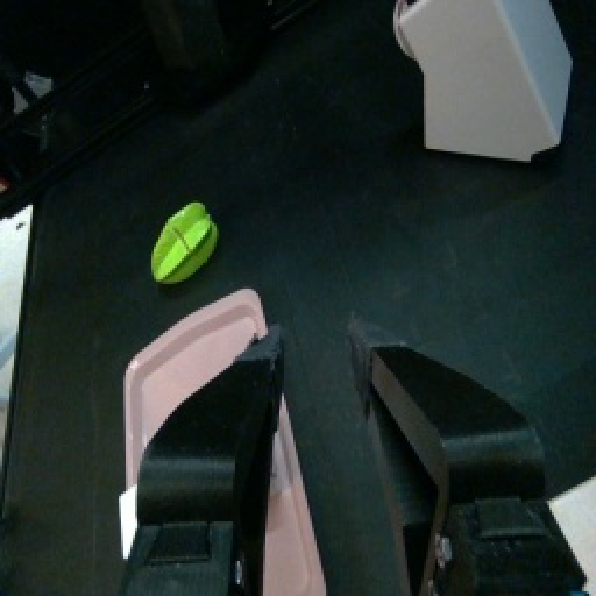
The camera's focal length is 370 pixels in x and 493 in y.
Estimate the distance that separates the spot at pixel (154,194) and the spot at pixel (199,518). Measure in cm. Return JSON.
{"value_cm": 44}
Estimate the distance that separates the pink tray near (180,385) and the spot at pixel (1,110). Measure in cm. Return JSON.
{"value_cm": 57}
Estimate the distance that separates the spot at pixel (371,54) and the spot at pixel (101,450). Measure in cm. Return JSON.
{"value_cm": 43}
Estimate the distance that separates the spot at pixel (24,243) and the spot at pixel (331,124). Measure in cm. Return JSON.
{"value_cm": 45}
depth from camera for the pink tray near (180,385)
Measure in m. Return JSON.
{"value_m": 0.33}
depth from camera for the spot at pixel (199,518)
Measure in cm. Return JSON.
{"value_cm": 7}
